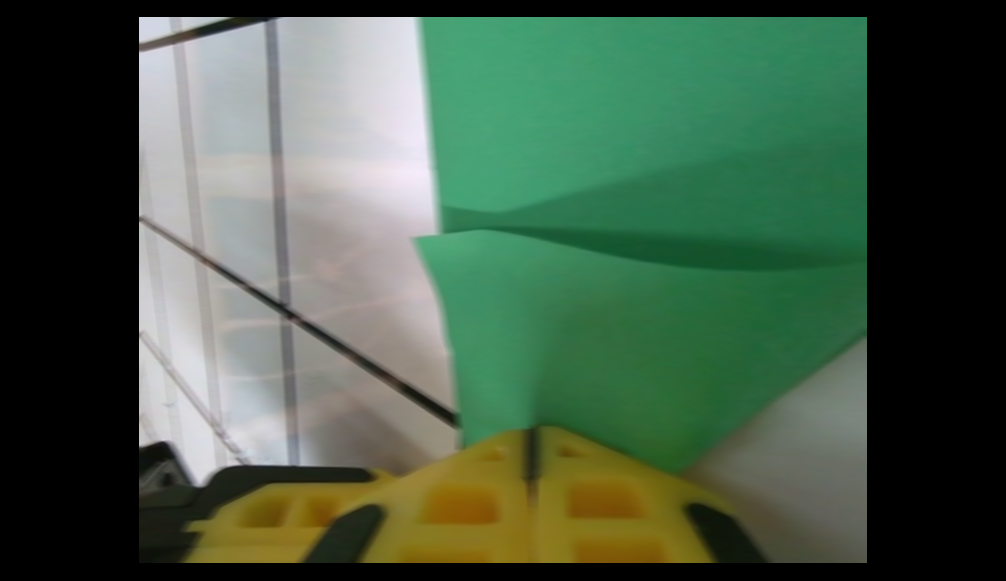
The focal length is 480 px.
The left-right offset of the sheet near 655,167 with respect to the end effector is 1.8 cm to the right.
